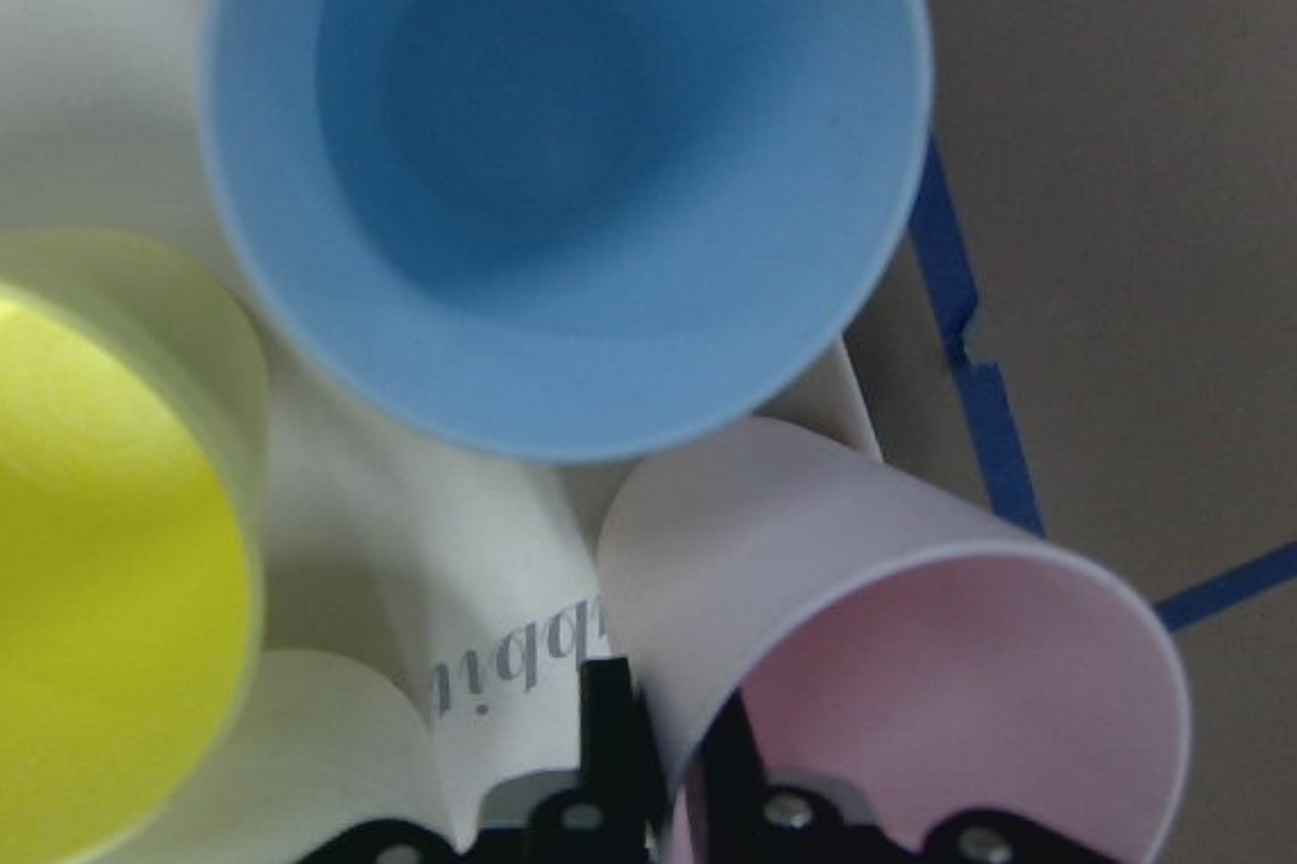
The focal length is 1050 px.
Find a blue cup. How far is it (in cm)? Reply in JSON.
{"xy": [568, 78], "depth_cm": 18.2}
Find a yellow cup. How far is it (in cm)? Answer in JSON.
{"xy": [55, 388], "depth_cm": 18.3}
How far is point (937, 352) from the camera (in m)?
0.218
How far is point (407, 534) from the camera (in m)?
0.206
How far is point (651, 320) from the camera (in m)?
0.140
